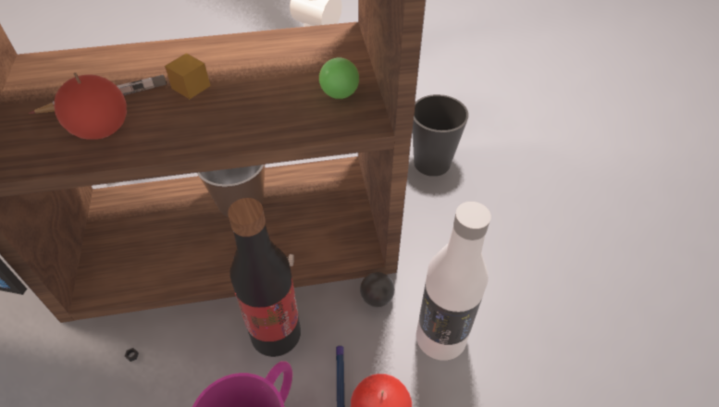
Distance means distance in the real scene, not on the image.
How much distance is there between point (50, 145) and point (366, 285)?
0.36 metres

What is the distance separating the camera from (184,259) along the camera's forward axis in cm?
69.2

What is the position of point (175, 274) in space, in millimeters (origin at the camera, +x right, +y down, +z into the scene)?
(-232, 89, 678)

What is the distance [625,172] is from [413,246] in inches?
14.06

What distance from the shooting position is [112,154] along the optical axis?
1.627 feet

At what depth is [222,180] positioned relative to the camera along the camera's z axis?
2.467 feet

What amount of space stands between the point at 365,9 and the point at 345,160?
0.27m

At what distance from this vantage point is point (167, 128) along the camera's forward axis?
20.43 inches

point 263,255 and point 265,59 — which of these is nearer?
point 263,255

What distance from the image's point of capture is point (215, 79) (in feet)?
1.86

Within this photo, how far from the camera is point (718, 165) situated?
2.716ft

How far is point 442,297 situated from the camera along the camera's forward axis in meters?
0.53

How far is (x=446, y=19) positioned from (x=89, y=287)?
32.10 inches

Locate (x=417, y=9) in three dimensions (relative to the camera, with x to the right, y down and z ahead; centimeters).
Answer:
(4.5, -14.9, 41.4)

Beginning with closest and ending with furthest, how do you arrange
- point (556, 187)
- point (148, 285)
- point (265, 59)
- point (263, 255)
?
point (263, 255), point (265, 59), point (148, 285), point (556, 187)

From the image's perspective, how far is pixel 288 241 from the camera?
2.332ft

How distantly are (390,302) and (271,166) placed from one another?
0.906ft

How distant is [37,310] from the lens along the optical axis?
0.66 metres

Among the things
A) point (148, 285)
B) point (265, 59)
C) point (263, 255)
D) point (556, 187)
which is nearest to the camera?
point (263, 255)

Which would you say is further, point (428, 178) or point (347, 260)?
point (428, 178)

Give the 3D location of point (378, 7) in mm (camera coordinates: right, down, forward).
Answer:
(18, -184, 507)

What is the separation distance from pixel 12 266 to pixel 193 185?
0.27 metres
